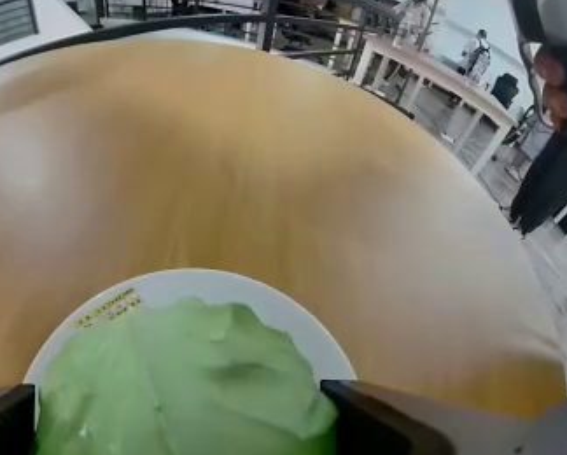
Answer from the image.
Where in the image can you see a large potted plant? I can't answer that: there isn't a large potted plant in the photo.
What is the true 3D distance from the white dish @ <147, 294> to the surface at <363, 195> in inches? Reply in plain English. The white dish @ <147, 294> and the surface at <363, 195> sit about 7.7 inches from each other.
